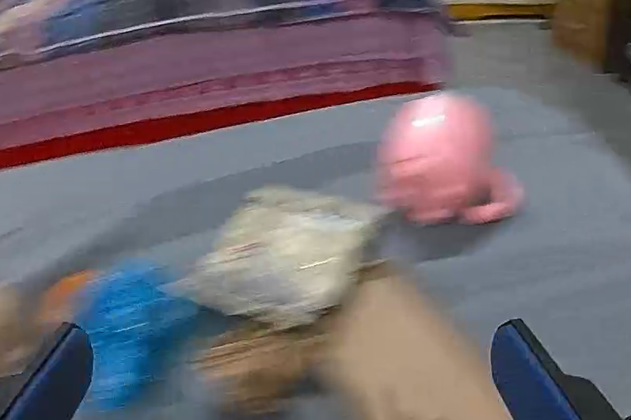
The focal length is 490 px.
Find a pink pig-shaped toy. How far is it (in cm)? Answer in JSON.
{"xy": [439, 162], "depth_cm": 31.7}
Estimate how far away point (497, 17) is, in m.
2.541
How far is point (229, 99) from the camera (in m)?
1.213
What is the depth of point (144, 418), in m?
0.232
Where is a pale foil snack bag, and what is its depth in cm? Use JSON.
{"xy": [289, 265], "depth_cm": 29.2}
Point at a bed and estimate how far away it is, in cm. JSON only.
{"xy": [146, 43], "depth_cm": 111.3}
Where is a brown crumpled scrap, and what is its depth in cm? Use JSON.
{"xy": [257, 368], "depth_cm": 21.8}
